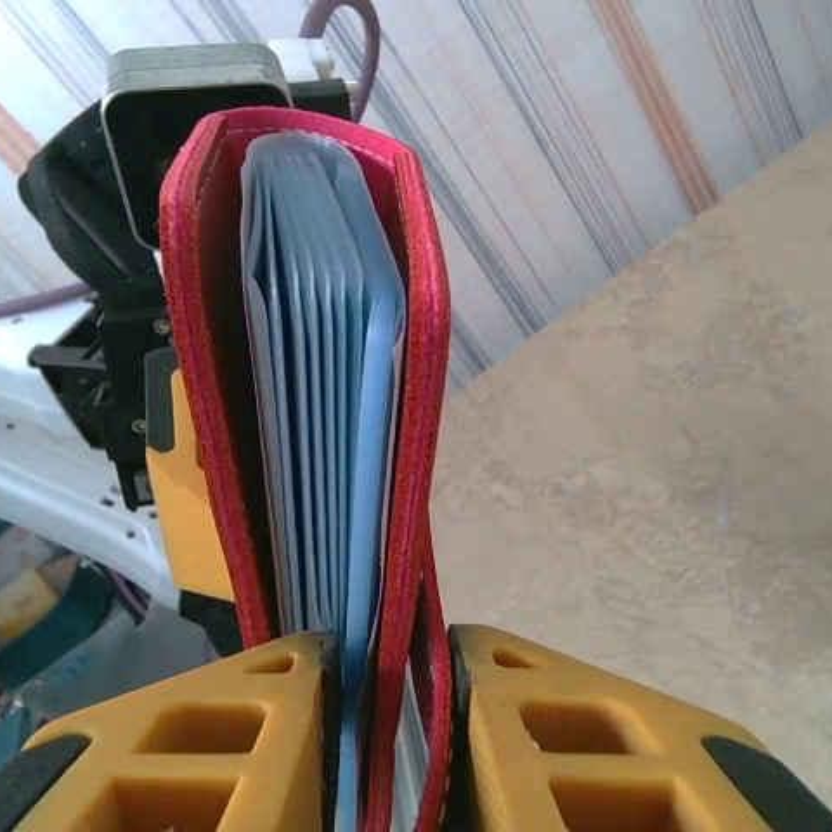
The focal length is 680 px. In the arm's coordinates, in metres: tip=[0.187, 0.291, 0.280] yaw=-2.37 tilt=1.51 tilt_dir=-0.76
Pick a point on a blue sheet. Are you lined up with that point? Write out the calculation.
Blue sheet: at (370, 520)
Spot straight below the gripper: (396, 658)
Error right in the image ≈ 0.014 m, after correcting for the viewing angle (in raw pixels, the point is left of the landing spot)
Error up in the image ≈ -0.007 m, after correcting for the viewing angle (in raw pixels, the point is above the landing spot)
Image right, in the arm's axes = (cos(yaw), sin(yaw)) = (cos(-2.37), sin(-2.37)) = (-0.717, -0.697)
Image up, in the arm's axes = (-sin(yaw), cos(yaw)) = (0.697, -0.717)
Move = error right × image right + error up × image up = 0.014 × (-0.717, -0.697) + (-0.007) × (0.697, -0.717) = (-0.015, -0.005) m
New position = tip + move = (0.187, 0.291) + (-0.015, -0.005) = (0.172, 0.286) m
Length of the move = √((-0.015)² + (-0.005)²) = 0.016 m
Lined up (within 0.02 m)? 0.016 < 0.02, so yes
